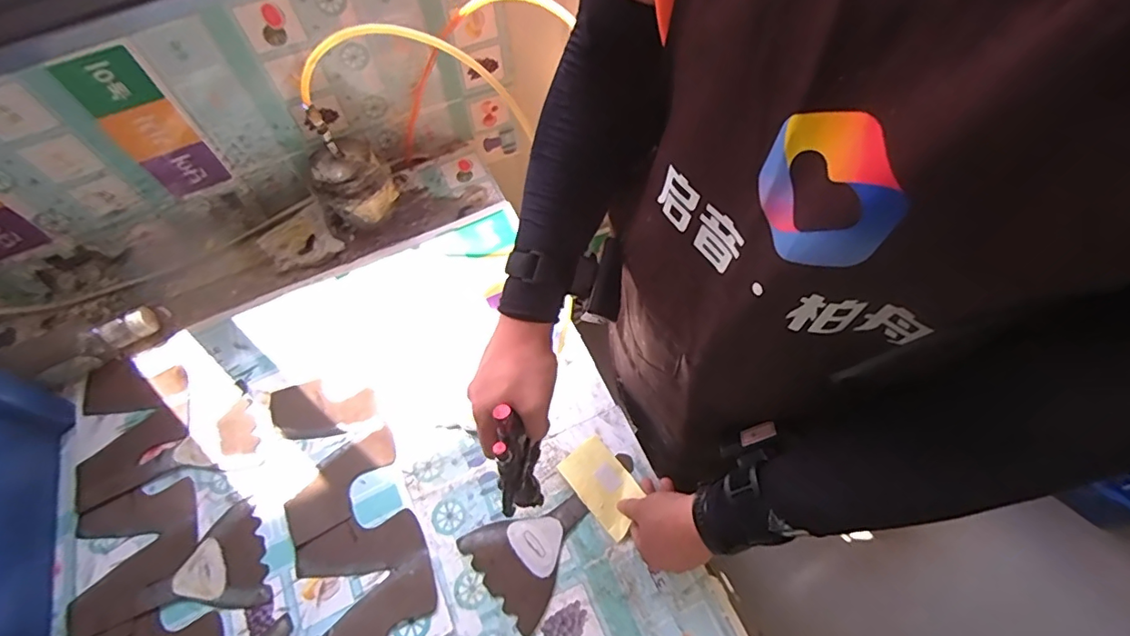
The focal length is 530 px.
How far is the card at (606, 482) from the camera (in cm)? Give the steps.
Endpoints: (565, 457), (628, 533)
Actual span ≈ 11.7 cm
Apparent span = √((628 - 565)² + (533 - 457)²) = 99 px
Depth = focal length × actual span / apparent span = 530 × 11.7 / 99 = 62.6 cm
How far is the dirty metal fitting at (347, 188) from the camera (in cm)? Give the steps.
Endpoints: (334, 140), (371, 229)
Actual span ≈ 14.2 cm
Apparent span = √((371 - 334)² + (229 - 140)²) = 96 px
Depth = focal length × actual span / apparent span = 530 × 14.2 / 96 = 78.4 cm
